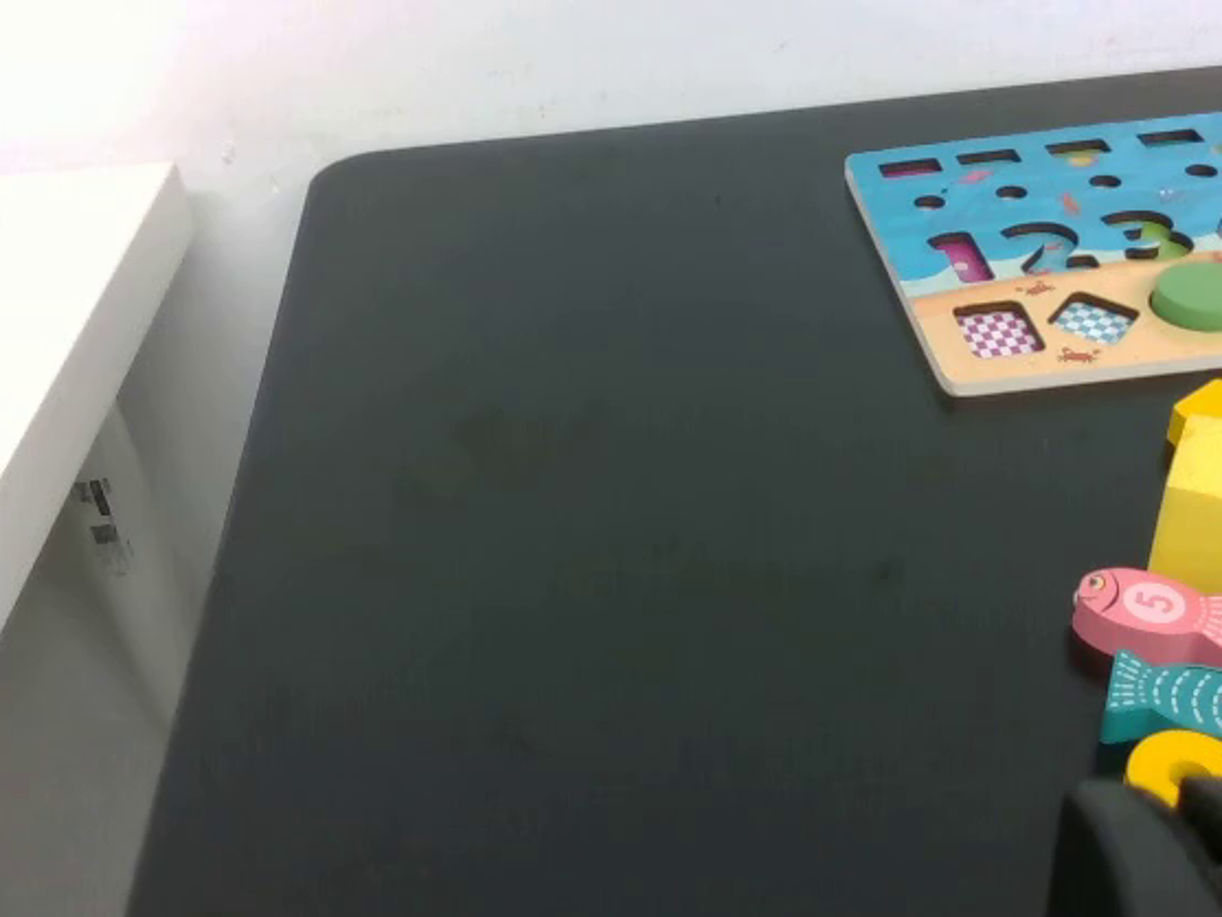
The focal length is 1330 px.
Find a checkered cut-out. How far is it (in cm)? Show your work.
Location: (997, 334)
Endpoints: (966, 339), (1031, 327)
Apparent size = √((1031 - 966)² + (339 - 327)²) = 66 px
True size ≈ 2.5 cm
Distance = focal length × true size / apparent size = 1330 × 2.5 / 66 = 50.4 cm
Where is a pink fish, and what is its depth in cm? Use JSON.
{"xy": [1141, 613], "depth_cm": 36.6}
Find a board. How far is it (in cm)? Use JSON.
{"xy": [1025, 246], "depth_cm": 54.4}
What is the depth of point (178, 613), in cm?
75.8
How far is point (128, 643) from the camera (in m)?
0.749
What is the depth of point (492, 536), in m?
0.429
